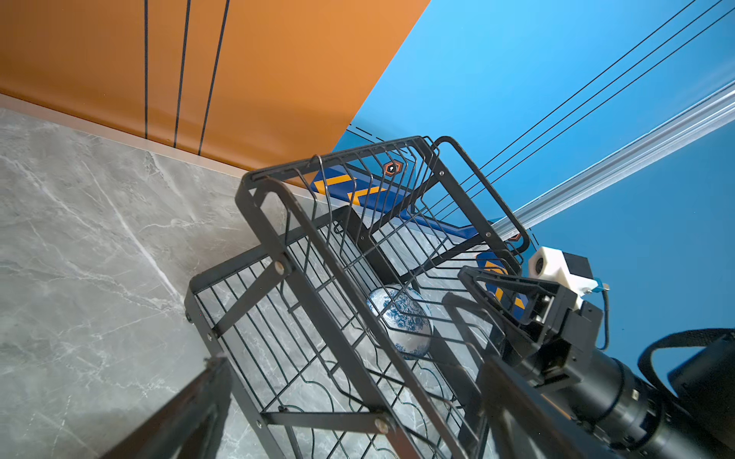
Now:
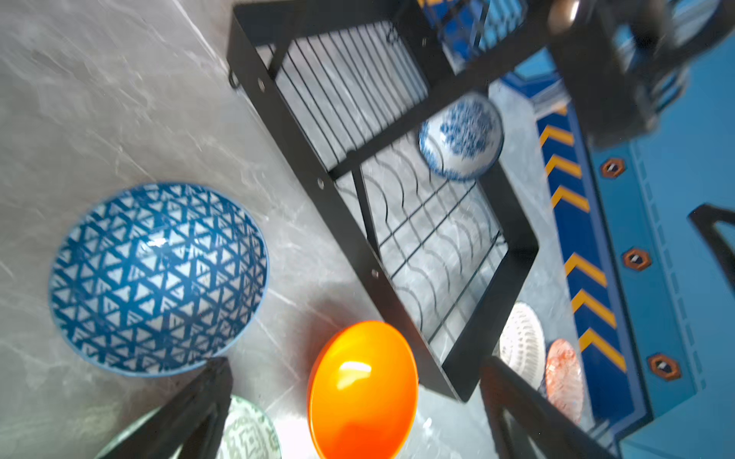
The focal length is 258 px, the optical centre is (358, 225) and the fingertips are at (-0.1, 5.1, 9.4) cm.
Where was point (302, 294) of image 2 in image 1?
out of view
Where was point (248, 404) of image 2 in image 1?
out of view
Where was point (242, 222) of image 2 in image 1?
out of view
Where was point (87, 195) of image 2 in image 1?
out of view
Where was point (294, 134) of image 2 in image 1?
[235, 380]
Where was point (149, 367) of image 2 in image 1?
out of view
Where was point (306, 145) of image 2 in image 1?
[244, 392]
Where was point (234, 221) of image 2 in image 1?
out of view
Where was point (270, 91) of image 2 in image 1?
[214, 342]
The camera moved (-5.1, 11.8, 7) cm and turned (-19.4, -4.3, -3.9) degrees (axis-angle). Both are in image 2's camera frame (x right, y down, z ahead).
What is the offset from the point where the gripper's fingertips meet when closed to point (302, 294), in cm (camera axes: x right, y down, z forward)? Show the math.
Same point in image 1: out of view, so can't triangulate
Estimated depth ≈ 26.8 cm
Right of the camera ≈ -5.8 cm
Down from the camera ≈ 6.7 cm
Offset = (right, down, depth) − fingertips = (-5.8, 6.7, 26.8) − (-0.1, 5.1, 9.4) = (-5.7, 1.6, 17.4) cm
Between the fingers? no
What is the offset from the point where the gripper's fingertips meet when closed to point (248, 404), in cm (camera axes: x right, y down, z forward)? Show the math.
Same point in image 1: out of view, so can't triangulate
Estimated depth ≈ 18.8 cm
Right of the camera ≈ -8.0 cm
Down from the camera ≈ 12.3 cm
Offset = (right, down, depth) − fingertips = (-8.0, 12.3, 18.8) − (-0.1, 5.1, 9.4) = (-7.9, 7.2, 9.4) cm
Between the fingers? no
